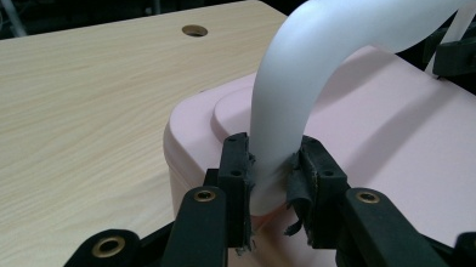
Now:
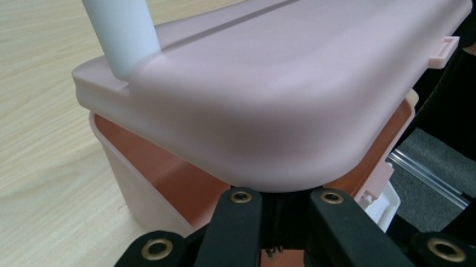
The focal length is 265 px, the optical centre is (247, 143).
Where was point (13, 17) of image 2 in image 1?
[97, 45]
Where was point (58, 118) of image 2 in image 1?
[128, 145]
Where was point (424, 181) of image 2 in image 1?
out of view
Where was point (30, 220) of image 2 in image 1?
hidden
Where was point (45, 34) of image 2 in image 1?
[121, 62]
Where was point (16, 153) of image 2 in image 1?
[87, 179]
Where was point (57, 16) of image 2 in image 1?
[133, 45]
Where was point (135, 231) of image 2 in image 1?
out of view
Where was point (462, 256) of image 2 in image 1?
on the gripper
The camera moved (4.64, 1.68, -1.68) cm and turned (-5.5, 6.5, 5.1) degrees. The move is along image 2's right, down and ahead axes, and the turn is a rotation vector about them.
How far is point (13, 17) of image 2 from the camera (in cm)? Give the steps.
In image 1: (97, 45)
Lens distortion: small
With the camera's turn undone = (97, 45) rotated by (5.5, -6.5, -5.1) degrees = (36, 23)
Parallax in x = 36 − 13 = 23 px
Pixels from centre = 36 − 247 = -211 px
Depth = (focal length × move right − pixels from centre × move ahead) / parallax = (265 × 4.64 − (-211) × (-1.68)) / 23 = (1229.6 − 354.48) / 23 = 875.12 / 23 = 38.0 cm
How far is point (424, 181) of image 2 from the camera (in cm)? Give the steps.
In image 1: out of view, so can't triangulate
Depth ≈ 123.5 cm
